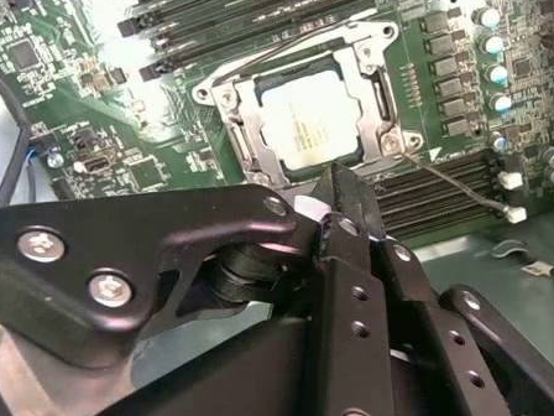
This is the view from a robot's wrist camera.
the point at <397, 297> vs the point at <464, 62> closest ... the point at <397, 297>
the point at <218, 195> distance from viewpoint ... 10.7 cm
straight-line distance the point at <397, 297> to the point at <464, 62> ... 16.9 cm
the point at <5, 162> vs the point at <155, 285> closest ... the point at <155, 285>
